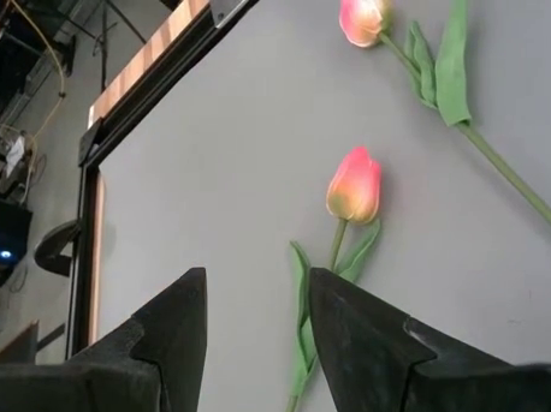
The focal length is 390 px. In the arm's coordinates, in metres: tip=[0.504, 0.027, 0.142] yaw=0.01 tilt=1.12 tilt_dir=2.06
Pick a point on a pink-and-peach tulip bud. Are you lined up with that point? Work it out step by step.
Pink-and-peach tulip bud: at (355, 185)
Spot straight below the gripper: (437, 367)
Offset right in the image ≈ -0.006 m
Offset up in the image ≈ 0.100 m
Image right, in the arm's axes = (cos(yaw), sin(yaw)) = (cos(0.01), sin(0.01)) = (1.000, 0.010)
Image up, in the arm's axes = (-sin(yaw), cos(yaw)) = (-0.010, 1.000)
Move = offset right × image right + offset up × image up = -0.006 × (1.000, 0.010) + 0.100 × (-0.010, 1.000) = (-0.007, 0.100) m
Target = tip + move = (0.504, 0.027) + (-0.007, 0.100) = (0.497, 0.127) m
Distance to move = √((-0.007)² + 0.100²) = 0.100 m
Lined up (within 0.02 m)? 0.100 ≥ 0.02, so no
